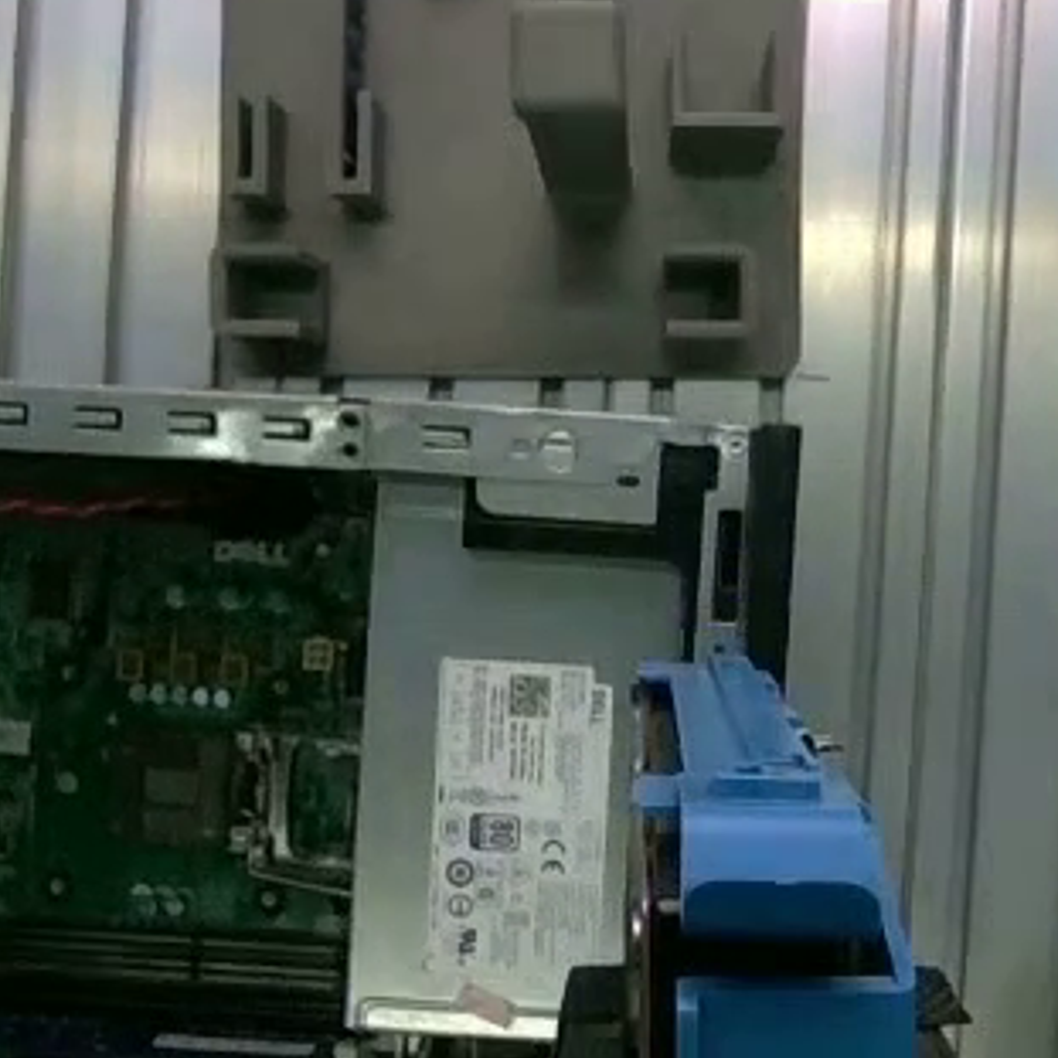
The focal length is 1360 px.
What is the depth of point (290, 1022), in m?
0.462
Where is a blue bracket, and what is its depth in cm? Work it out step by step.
Location: (790, 1046)
Endpoints: (679, 982), (913, 963)
Size in the image = √((913 - 679)² + (982 - 963)²) = 235 px
Physical size ≈ 2.1 cm
Distance = focal length · physical size / size in the image = 1360 · 2.1 / 235 = 12.2 cm
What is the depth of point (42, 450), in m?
0.318
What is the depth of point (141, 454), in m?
0.318
